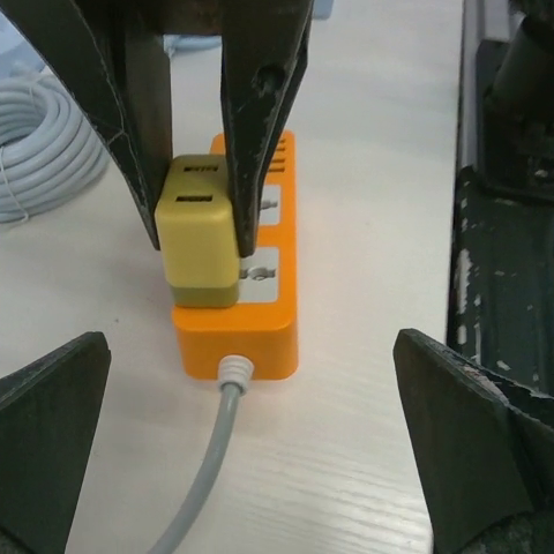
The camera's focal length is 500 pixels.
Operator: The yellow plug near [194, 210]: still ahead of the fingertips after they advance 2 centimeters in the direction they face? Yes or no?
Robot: Yes
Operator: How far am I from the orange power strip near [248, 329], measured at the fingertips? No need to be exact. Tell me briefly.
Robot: Close to 3 centimeters.
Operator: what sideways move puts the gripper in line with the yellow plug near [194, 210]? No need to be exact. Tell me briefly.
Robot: 2 centimeters left, approximately.
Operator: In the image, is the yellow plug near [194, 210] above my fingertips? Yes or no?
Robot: Yes.
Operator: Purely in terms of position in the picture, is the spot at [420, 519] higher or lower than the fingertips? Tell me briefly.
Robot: In the picture, the spot at [420, 519] appears lower than the fingertips.
